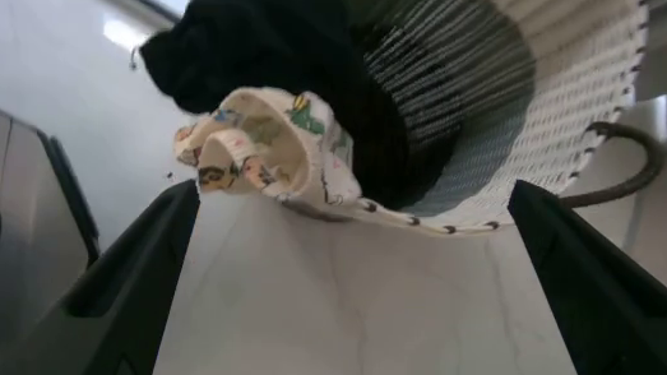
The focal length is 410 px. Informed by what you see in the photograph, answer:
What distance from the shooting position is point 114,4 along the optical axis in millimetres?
741

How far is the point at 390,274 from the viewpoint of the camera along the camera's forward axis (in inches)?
35.70

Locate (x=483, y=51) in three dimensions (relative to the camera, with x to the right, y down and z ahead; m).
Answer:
(0.269, -0.242, 0.752)

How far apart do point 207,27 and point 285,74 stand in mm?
81

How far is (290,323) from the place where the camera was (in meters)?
0.812

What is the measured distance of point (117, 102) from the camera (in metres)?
0.726

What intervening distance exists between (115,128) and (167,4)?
256mm

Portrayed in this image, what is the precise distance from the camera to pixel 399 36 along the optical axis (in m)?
0.836

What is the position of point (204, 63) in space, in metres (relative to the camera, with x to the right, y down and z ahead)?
(-0.128, -0.124, 0.413)

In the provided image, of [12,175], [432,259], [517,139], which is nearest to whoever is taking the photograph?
[12,175]

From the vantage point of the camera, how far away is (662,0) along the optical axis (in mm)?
970

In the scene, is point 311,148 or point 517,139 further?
point 517,139

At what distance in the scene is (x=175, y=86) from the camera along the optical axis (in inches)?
18.25

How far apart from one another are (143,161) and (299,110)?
1.713 feet

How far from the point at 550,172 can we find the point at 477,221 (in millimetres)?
137

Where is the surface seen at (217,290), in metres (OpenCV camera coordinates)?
(-0.217, 0.193, 0.765)

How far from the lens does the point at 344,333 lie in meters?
0.854

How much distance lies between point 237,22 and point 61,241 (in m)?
0.318

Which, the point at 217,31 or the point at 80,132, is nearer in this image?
the point at 217,31

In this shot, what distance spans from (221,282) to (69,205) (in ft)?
1.176

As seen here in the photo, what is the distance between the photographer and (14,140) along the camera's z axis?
0.438 meters

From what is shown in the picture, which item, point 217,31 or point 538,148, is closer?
point 217,31

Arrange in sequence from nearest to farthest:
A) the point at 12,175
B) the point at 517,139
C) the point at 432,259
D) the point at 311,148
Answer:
1. the point at 311,148
2. the point at 12,175
3. the point at 517,139
4. the point at 432,259
